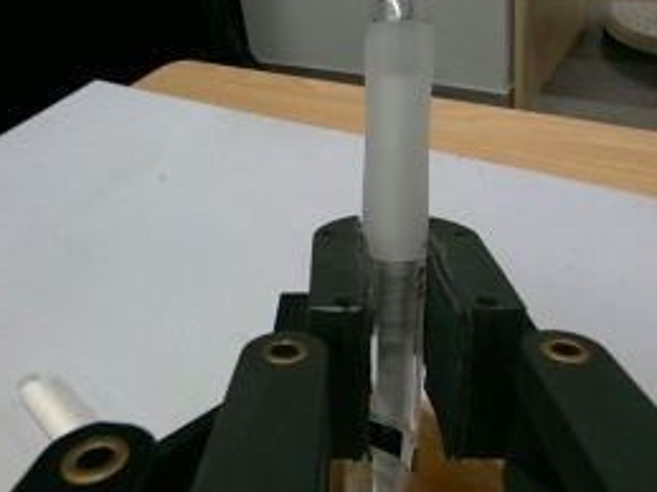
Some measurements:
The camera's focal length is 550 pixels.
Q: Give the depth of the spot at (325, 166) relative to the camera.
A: 14.3 inches
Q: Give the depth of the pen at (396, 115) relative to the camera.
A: 3.7 inches
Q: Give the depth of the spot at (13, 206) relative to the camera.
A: 16.0 inches
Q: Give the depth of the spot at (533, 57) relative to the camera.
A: 56.0 inches
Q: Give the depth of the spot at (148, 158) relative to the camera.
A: 16.5 inches
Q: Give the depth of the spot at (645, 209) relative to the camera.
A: 10.9 inches
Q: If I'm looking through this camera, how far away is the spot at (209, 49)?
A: 54.9 inches
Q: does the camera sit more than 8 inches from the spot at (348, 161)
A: yes
